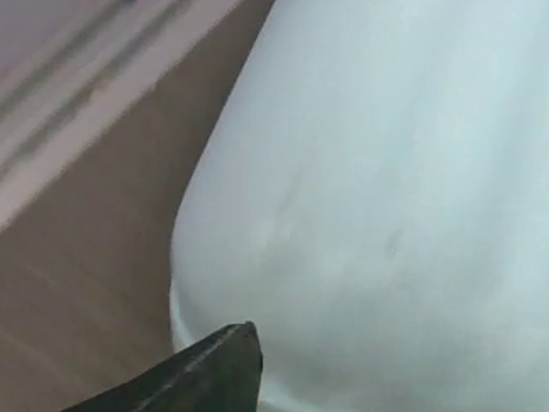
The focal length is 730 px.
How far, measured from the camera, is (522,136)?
205 millimetres

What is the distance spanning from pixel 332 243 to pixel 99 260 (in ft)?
0.83

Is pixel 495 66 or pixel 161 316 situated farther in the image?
pixel 161 316

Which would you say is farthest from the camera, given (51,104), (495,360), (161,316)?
(51,104)

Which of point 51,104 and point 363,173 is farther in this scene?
point 51,104

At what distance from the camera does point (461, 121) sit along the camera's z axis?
208 mm

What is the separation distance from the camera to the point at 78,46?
499mm

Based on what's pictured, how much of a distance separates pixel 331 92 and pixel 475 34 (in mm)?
47

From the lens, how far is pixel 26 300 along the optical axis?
1.386 feet

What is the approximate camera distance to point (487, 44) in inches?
8.42

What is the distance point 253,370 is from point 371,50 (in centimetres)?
11.1

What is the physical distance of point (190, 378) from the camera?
0.379 feet

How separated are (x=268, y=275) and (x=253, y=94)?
0.186ft

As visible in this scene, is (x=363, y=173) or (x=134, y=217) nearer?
(x=363, y=173)

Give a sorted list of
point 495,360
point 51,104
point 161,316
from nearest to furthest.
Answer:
1. point 495,360
2. point 161,316
3. point 51,104

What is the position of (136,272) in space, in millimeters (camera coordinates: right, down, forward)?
(-73, 37, 431)

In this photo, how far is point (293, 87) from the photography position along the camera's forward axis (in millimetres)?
221

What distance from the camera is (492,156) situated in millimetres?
204

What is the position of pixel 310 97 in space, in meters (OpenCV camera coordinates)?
(0.011, -0.031, 0.217)

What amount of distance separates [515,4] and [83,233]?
11.37 inches

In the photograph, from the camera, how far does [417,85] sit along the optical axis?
0.697 feet

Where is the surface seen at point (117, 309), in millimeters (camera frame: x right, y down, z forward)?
(-82, 57, 424)

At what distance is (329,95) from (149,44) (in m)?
0.29
